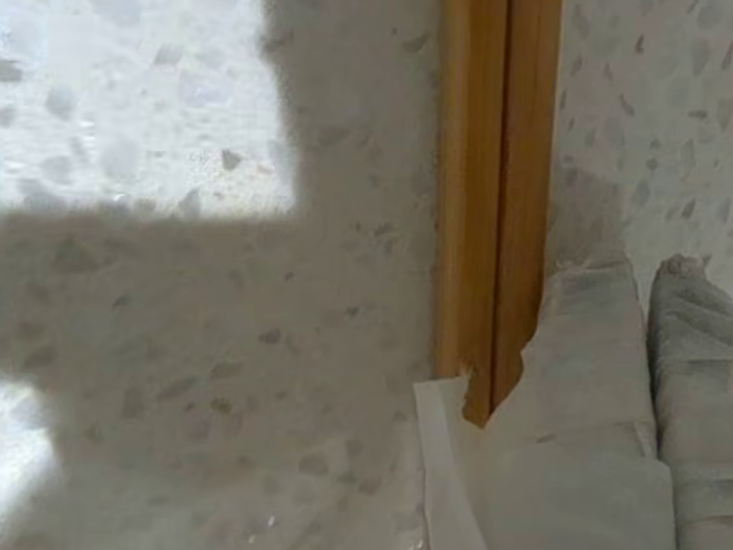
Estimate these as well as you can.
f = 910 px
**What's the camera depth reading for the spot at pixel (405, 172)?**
Approximately 119 mm

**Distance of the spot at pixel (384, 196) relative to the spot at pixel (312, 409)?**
Approximately 30 mm

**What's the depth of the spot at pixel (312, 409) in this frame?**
Approximately 125 mm

